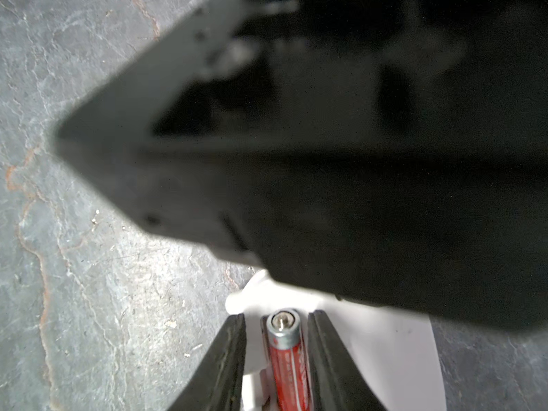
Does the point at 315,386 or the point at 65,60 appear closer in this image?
the point at 315,386

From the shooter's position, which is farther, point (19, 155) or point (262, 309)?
point (19, 155)

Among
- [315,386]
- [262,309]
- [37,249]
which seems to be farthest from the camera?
[37,249]

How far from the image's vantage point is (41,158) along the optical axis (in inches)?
5.71

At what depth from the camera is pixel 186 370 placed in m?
0.14

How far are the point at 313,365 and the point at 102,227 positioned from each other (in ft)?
0.45

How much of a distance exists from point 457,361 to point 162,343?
0.18m

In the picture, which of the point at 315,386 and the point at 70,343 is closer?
the point at 315,386

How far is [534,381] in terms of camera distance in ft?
0.47

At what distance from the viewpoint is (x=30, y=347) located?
0.452ft

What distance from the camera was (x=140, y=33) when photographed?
152 millimetres

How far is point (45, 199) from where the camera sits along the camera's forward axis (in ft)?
0.47

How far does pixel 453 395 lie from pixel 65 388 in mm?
226

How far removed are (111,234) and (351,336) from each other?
0.15 m

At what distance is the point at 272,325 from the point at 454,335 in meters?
0.12

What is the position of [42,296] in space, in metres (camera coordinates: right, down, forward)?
(-0.136, 0.049, 0.140)

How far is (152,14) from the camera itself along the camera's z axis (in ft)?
0.50

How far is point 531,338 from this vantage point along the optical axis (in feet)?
0.47

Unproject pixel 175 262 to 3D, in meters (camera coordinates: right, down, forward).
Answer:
(-0.060, 0.032, 0.142)

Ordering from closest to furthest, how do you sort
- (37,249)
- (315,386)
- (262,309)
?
(315,386) < (262,309) < (37,249)

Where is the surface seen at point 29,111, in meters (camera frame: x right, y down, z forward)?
(-0.154, -0.055, 0.147)

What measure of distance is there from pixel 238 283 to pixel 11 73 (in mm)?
191

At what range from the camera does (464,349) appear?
143mm
